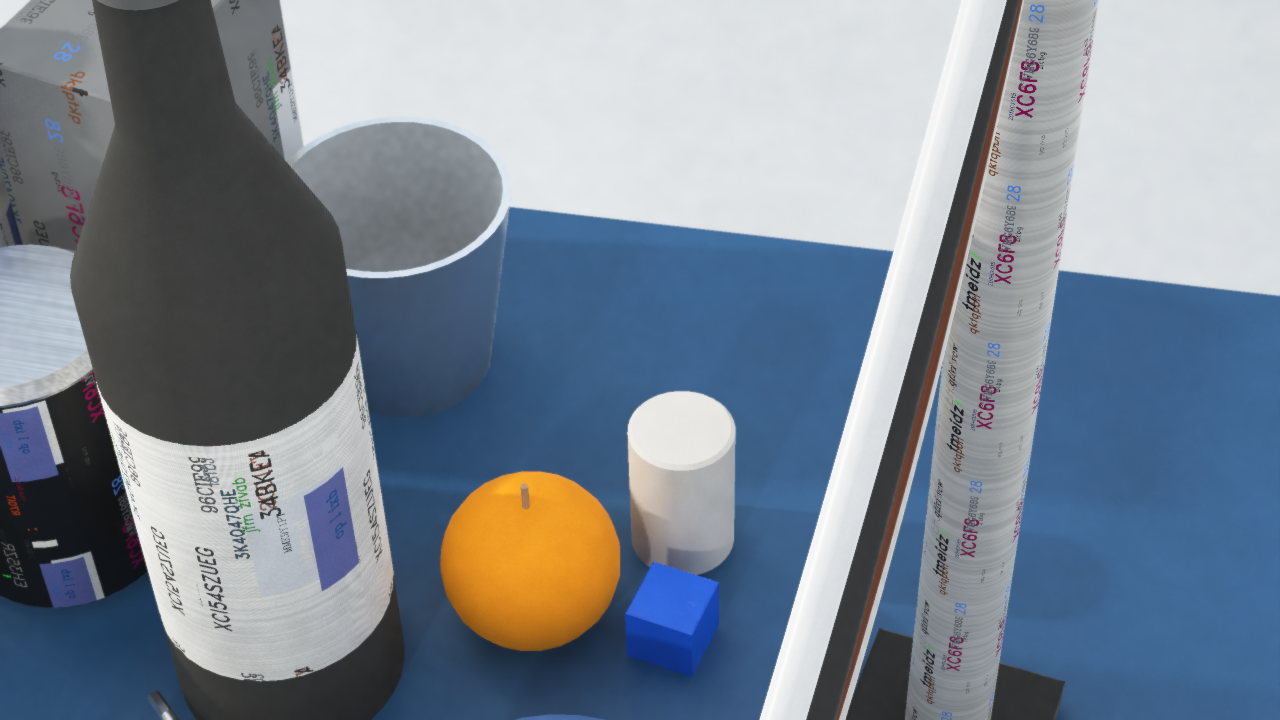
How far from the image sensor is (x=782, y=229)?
2.219 meters

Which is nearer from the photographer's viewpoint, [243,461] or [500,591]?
[243,461]

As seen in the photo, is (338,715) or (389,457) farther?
(389,457)

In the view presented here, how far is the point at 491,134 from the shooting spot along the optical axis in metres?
2.327

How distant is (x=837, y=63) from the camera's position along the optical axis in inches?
94.33

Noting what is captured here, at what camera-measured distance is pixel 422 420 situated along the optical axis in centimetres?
85.2

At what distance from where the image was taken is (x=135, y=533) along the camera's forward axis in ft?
2.567

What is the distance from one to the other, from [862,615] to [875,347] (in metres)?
0.059

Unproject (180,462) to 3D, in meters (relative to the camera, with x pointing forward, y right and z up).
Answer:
(0.649, -0.130, -0.029)

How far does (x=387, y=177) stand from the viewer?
856mm

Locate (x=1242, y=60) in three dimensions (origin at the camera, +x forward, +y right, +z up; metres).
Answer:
(2.385, 0.627, 0.312)

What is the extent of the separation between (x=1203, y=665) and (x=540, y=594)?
0.224 meters

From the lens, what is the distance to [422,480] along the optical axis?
831mm

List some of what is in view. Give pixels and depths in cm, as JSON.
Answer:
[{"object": "cube", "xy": [672, 618], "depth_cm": 75.5}]

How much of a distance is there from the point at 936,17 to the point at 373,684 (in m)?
1.808

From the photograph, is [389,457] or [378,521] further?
[389,457]

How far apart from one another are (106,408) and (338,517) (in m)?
0.076

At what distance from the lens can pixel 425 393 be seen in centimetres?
84.3
